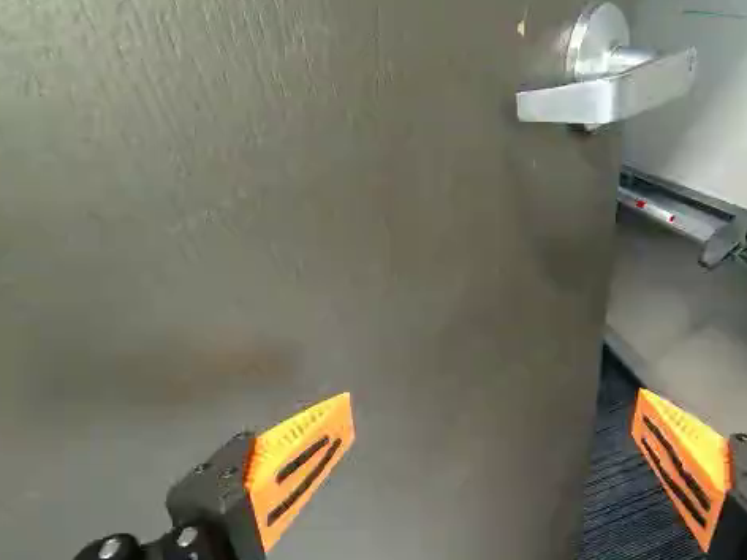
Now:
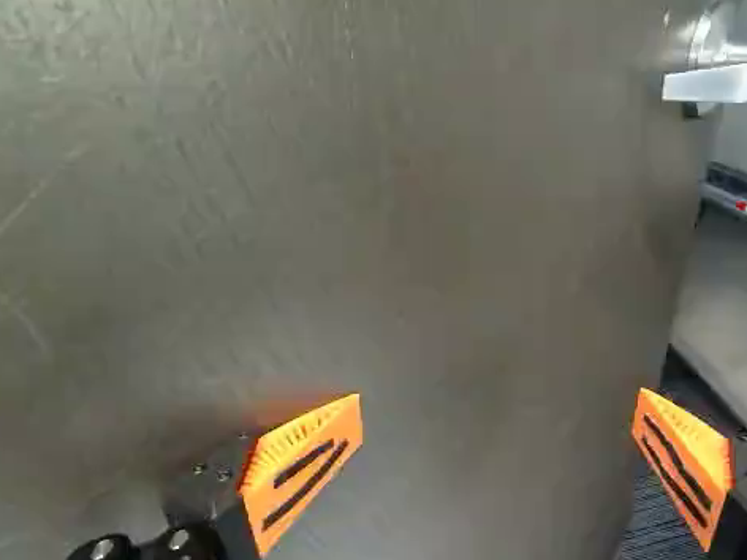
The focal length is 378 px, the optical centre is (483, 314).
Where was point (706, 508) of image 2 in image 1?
on the gripper
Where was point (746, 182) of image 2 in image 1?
[646, 182]
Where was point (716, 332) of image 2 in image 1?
[637, 324]
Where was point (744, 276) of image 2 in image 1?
[656, 269]
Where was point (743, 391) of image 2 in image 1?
[663, 378]
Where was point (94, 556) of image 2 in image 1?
on the gripper
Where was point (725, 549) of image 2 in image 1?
on the gripper
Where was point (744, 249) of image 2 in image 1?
[653, 244]
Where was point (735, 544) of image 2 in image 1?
on the gripper
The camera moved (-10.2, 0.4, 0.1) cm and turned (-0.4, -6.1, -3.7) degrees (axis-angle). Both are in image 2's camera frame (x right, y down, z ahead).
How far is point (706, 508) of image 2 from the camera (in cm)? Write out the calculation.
In image 1: it moves with the camera, so can't triangulate
Estimated depth ~ 12.4 cm
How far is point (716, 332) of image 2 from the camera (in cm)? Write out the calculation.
In image 1: (637, 324)
Lens distortion: small
Without the rotation = (637, 324) rotated by (0.4, 6.1, 3.7) degrees = (685, 334)
Parallax in x = 685 - 716 = -31 px
Pixels from centre = 685 - 483 = 202 px
Depth = (focal length * move right - pixels from centre * move ahead) / parallax = (378 * (-10.2) - 202 * 0.1) / (-31) = (-3855.6 - 20.2) / (-31) = -3875.8 / (-31) = 125.0 cm
